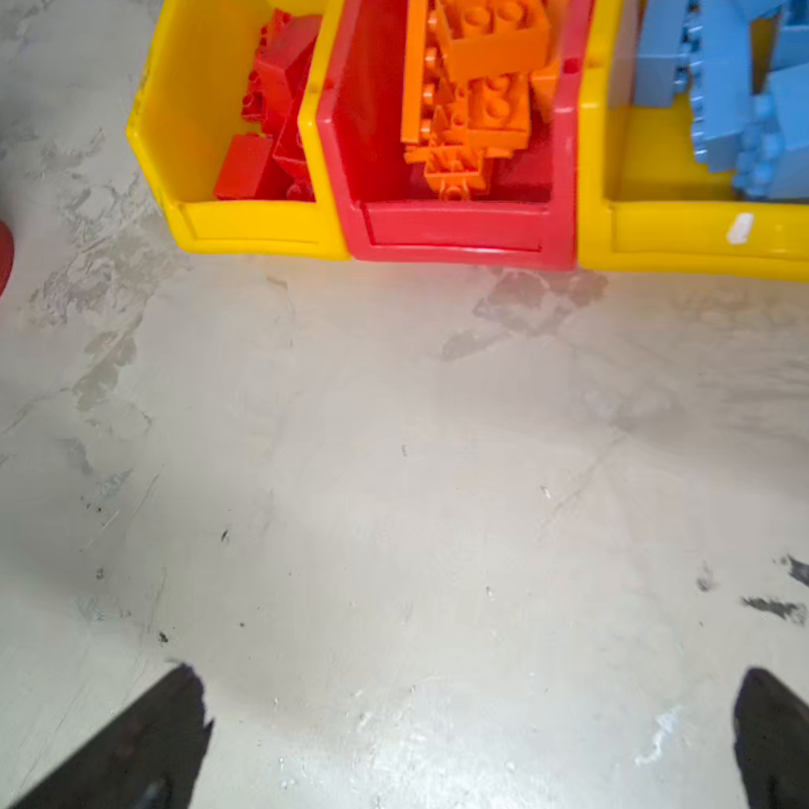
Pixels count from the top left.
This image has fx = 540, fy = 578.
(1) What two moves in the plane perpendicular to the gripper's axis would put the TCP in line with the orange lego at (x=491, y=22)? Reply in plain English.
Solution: Translate 0.008 meters right and 0.126 meters up.
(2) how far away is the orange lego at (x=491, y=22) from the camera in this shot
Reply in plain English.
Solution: It's roughly 0.257 meters from the lens.
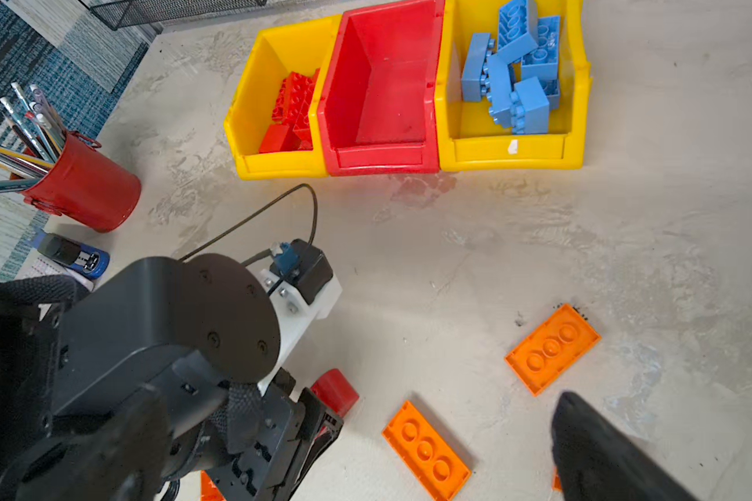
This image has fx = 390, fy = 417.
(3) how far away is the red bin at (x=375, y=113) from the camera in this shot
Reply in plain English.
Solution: It's roughly 0.477 meters from the lens.
